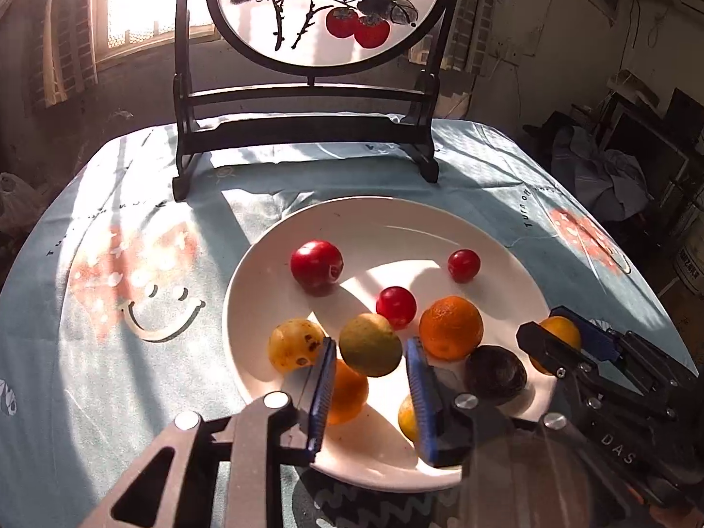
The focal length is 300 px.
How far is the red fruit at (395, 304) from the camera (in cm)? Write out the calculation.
Physical size ≈ 3.1 cm
Endpoints: (381, 291), (412, 320)
Size in pixels = sqrt((412 - 381)^2 + (320 - 291)^2) = 42 px
Distance from the camera = focal length * physical size / size in pixels = 300 * 3.1 / 42 = 22.1 cm
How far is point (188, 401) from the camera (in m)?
0.160
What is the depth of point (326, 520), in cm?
12.9
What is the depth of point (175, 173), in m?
0.336
